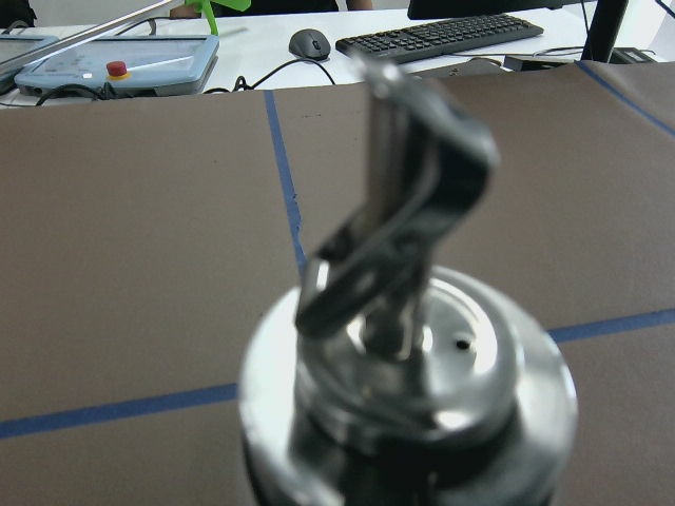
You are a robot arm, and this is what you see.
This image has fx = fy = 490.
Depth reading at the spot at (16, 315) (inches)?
Around 11 inches.
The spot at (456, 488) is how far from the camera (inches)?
Around 6 inches.
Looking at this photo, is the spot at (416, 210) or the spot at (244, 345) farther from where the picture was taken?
The spot at (244, 345).
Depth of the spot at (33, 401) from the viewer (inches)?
Around 10 inches.
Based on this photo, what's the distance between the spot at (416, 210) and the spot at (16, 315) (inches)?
Around 11 inches.
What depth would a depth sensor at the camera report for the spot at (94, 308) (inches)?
Around 12 inches.
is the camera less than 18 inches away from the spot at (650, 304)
Yep.
